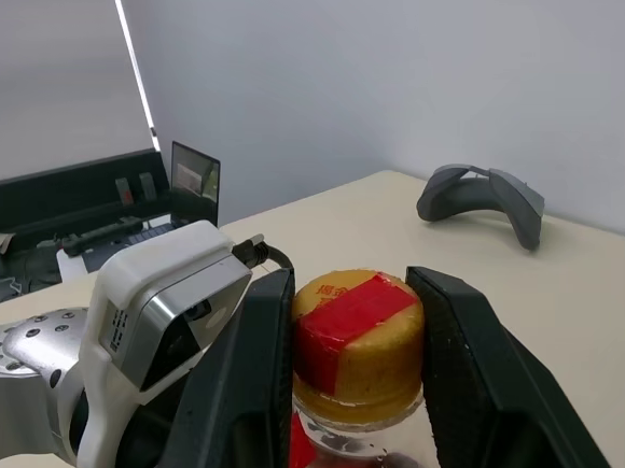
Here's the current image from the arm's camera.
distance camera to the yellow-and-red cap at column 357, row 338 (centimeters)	7.8
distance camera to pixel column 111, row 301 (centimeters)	11.7
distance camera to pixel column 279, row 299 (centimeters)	7.6
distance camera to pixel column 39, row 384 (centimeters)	17.0
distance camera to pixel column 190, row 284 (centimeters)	12.3
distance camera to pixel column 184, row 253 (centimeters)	12.7
